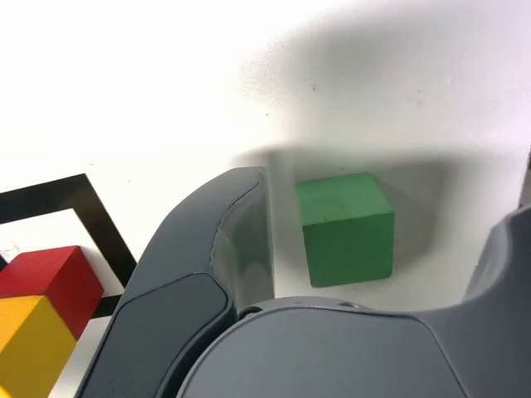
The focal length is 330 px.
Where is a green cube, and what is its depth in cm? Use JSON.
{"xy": [343, 229], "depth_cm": 14.2}
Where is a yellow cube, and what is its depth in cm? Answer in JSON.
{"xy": [29, 340], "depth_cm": 15.2}
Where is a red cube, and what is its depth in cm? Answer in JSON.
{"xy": [49, 274], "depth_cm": 17.6}
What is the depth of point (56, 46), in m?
0.140
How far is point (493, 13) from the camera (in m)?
0.135
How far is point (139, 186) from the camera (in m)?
0.176
